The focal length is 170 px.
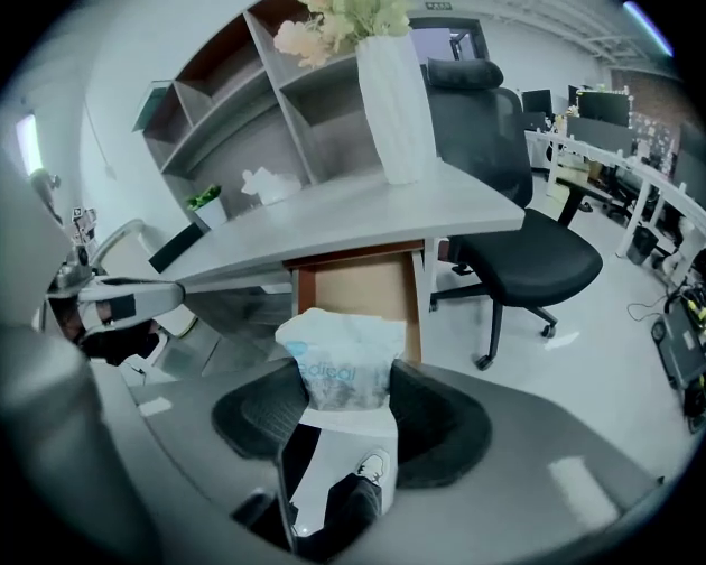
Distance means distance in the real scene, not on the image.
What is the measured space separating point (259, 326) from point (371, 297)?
712 mm

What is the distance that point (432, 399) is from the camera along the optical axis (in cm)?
5.3

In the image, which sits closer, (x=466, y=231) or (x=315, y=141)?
(x=466, y=231)

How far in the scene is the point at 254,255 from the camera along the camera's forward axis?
19.2cm

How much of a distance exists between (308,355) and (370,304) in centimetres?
19.4

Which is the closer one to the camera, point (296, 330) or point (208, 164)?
point (296, 330)

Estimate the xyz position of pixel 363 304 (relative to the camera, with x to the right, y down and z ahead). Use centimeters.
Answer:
(1.7, 3.6, 27.7)

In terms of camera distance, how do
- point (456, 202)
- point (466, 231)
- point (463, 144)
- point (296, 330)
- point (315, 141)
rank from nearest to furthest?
point (296, 330)
point (466, 231)
point (456, 202)
point (315, 141)
point (463, 144)

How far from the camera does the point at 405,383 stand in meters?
0.072

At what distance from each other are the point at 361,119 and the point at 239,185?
51.1 cm

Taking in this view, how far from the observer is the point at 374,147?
1.334 feet

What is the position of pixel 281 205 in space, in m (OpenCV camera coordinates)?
(-0.168, -0.180, 0.361)

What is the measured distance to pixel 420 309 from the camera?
199mm

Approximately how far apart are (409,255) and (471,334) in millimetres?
679

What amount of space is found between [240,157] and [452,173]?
2.203ft

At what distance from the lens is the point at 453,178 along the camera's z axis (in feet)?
0.646

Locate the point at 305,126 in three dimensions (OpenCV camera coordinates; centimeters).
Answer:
(-12.8, -42.0, 34.7)

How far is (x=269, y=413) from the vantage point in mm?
59

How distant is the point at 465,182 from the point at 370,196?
0.429 feet

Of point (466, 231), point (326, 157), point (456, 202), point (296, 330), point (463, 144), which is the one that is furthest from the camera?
point (463, 144)

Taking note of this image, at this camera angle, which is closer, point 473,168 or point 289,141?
point 289,141

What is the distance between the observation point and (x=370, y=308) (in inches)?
10.71

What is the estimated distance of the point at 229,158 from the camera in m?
0.456
